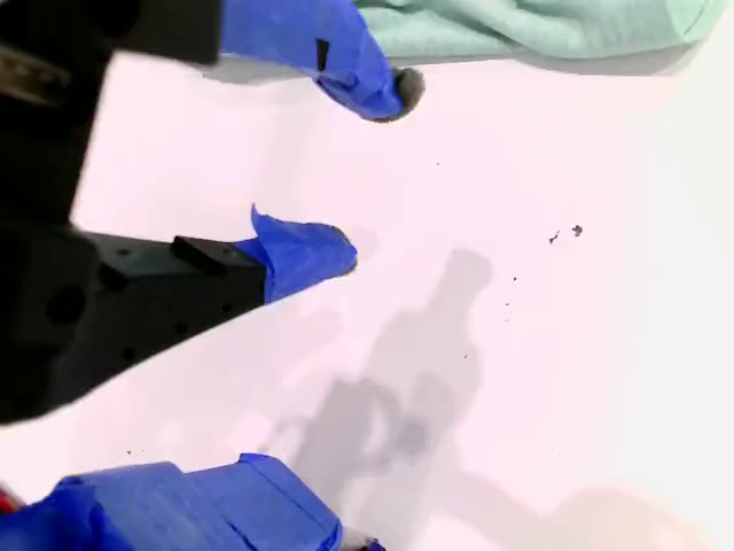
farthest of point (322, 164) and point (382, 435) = point (322, 164)
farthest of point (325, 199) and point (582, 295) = point (325, 199)
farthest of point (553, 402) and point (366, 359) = point (366, 359)
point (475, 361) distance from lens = 143 mm
